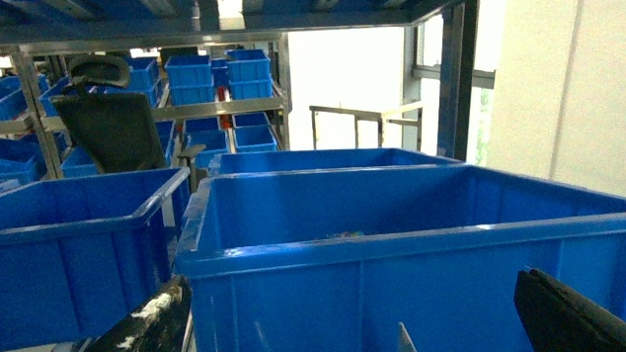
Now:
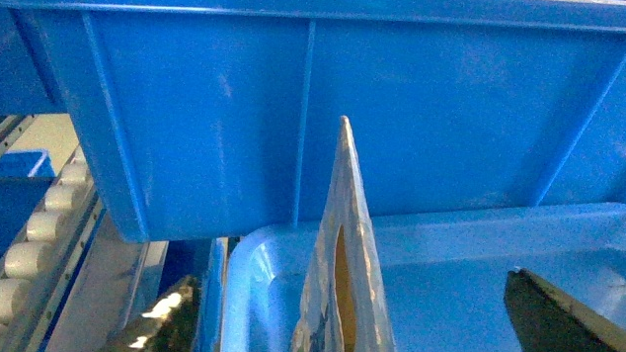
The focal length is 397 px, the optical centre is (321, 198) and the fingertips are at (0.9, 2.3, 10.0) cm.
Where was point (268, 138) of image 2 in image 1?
[335, 342]
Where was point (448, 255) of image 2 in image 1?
out of view
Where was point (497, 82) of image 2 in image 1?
[483, 278]
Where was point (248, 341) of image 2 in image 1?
out of view
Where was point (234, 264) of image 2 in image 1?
out of view
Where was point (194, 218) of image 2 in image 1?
out of view
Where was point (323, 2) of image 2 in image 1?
[368, 251]
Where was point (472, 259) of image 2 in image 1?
out of view
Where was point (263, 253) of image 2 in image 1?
out of view
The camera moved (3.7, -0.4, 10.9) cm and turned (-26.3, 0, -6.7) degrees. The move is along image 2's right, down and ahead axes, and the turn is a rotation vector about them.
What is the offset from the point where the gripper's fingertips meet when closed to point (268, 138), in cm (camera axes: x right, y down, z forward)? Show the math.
Same point in image 1: (335, 342)
Lens distortion: small
Corrected for the turn = (335, 342) rotated by (26.3, 0, 6.7) degrees = (329, 155)
Shift in x = 329 − 268 = 61 px
Pixels from centre = 329 − 321 = 8 px
Depth = (focal length × move right − pixels from centre × move ahead) / shift = (397 × 3.7 − 8 × 10.9) / 61 = (1468.9 − 87.2) / 61 = 1381.7 / 61 = 22.7 cm
Right of the camera = (x − centre x) × depth / focal length = (268 − 321) × 22.7 / 397 = -3.0 cm
Down from the camera = (y − centre y) × depth / focal length = (138 − 198) × 22.7 / 397 = -3.4 cm
Offset = (right, down, depth) − fingertips = (-3.0, -3.4, 22.7) − (0.9, 2.3, 10.0) = (-3.9, -5.7, 12.7) cm
Would closing now pinch that exact spot? no
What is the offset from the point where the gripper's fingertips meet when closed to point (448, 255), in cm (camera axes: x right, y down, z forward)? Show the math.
Same point in image 1: out of view, so can't triangulate
Depth by eye ≈ 29.8 cm
Right of the camera = (x − centre x) × depth / focal length = (448 − 321) × 29.8 / 397 = 9.5 cm
Down from the camera = (y − centre y) × depth / focal length = (255 − 198) × 29.8 / 397 = 4.3 cm
Offset = (right, down, depth) − fingertips = (9.5, 4.3, 29.8) − (0.9, 2.3, 10.0) = (8.6, 2.0, 19.8) cm
Would closing now pinch that exact spot? no
